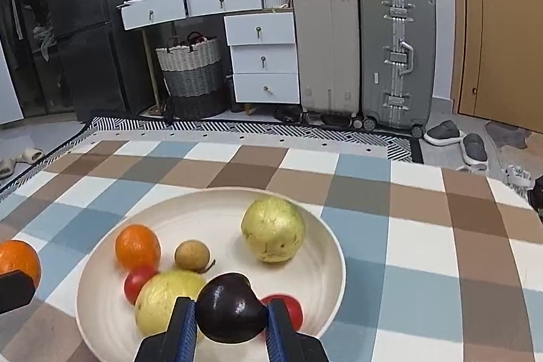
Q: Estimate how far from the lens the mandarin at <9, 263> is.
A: 161 mm
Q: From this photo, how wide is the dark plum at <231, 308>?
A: 24 mm
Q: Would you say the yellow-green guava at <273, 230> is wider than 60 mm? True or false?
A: False
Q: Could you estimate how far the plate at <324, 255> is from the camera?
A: 258 mm
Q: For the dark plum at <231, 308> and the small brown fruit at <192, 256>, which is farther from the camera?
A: The small brown fruit
